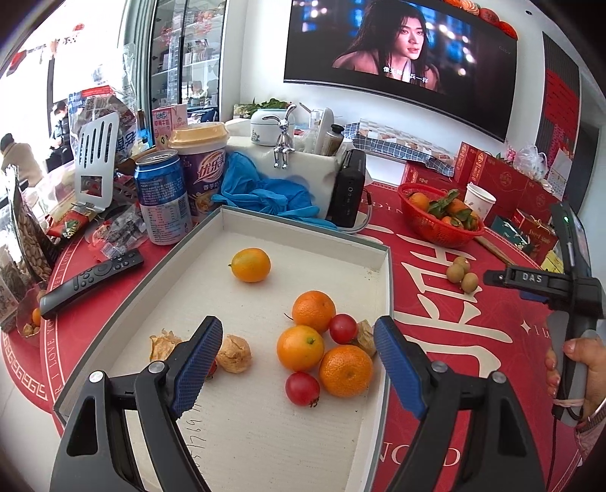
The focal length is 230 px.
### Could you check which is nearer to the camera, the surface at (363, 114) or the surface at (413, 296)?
The surface at (413, 296)

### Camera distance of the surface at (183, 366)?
0.071m

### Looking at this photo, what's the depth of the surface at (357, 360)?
0.139m

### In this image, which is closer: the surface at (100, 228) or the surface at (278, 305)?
The surface at (278, 305)

